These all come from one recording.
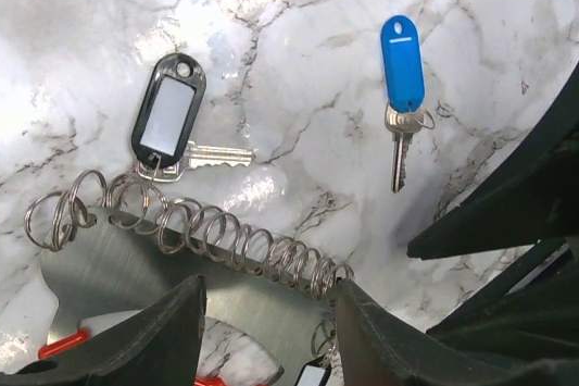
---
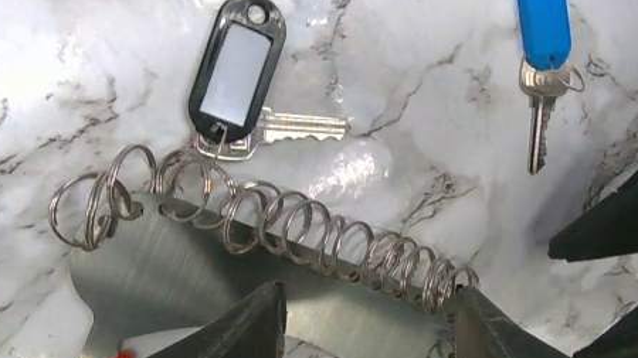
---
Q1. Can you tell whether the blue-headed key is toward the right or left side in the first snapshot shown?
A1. right

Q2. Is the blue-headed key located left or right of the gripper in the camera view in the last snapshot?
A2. right

